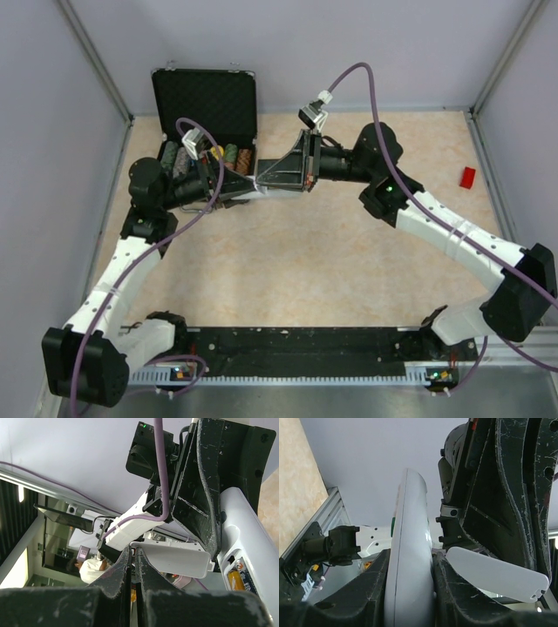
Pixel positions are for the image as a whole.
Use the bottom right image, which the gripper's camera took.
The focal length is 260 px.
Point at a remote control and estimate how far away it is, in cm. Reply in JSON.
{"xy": [410, 511], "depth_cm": 14.0}
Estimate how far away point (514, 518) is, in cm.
16.8
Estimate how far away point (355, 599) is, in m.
0.080
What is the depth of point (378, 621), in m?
0.083
